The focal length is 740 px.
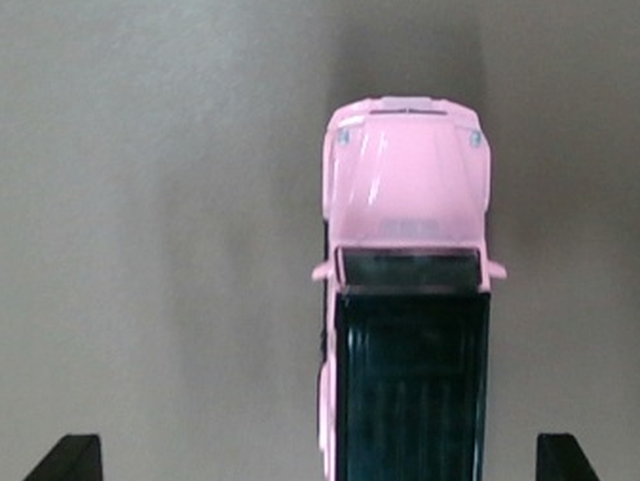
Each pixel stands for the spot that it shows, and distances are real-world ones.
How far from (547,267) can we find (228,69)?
0.126 m

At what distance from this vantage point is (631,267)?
0.248 meters

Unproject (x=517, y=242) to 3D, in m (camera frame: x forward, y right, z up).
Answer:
(0.248, 0.067, -0.001)

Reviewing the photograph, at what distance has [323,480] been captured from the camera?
0.268m

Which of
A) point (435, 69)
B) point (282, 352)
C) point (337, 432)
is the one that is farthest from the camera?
point (282, 352)

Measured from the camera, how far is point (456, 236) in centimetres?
20.1

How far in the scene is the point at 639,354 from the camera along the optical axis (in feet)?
0.837

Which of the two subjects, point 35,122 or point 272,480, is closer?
point 35,122

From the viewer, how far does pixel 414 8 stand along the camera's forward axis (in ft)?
0.751

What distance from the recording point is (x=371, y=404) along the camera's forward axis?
192 mm

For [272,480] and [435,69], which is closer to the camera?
[435,69]

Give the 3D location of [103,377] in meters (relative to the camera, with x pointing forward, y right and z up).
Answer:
(0.262, -0.074, -0.046)

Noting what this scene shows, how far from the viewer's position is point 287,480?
0.878 feet

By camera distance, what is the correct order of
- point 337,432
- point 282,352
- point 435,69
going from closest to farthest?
point 337,432 < point 435,69 < point 282,352

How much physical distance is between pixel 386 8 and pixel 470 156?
61mm

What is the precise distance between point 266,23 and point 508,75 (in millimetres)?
80

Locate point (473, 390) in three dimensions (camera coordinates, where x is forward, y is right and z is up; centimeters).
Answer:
(19.1, 4.0, -3.8)

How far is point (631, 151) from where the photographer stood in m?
0.239

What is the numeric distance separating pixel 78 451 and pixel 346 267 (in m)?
0.076

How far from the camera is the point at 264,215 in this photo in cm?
24.7

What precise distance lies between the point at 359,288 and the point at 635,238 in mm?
115
